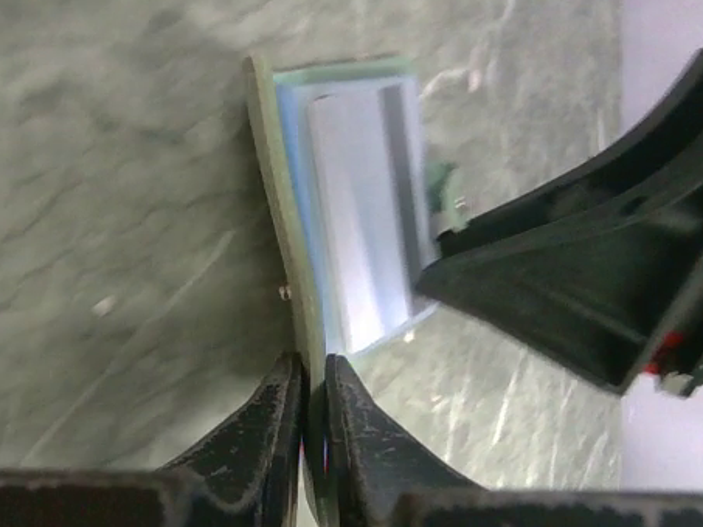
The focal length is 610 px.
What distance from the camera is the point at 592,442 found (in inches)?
16.35

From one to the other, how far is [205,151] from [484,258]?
0.333ft

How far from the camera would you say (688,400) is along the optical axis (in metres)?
0.46

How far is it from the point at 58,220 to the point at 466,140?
0.19 meters

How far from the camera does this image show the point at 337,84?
0.21 m

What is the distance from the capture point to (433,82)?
262 millimetres

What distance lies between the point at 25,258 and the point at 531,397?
0.921 ft

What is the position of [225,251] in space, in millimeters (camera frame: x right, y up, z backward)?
(-38, 3, -183)

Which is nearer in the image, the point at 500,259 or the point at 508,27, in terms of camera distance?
the point at 500,259

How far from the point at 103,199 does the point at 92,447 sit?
6.4 centimetres

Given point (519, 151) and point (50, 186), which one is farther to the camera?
point (519, 151)

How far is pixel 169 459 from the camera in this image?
16.8cm

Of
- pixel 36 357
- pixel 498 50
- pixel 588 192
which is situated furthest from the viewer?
pixel 498 50

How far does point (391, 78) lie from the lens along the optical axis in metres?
0.23

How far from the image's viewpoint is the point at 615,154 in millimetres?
220

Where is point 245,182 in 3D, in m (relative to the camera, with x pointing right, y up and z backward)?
(-0.033, 0.025, -0.188)

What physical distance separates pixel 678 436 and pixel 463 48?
0.36 m

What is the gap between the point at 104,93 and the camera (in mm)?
154

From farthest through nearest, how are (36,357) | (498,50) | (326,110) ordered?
1. (498,50)
2. (326,110)
3. (36,357)

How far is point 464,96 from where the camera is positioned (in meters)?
0.28

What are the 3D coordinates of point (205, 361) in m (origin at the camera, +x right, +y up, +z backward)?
(-0.043, -0.029, -0.177)

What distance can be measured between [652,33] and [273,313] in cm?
39.6
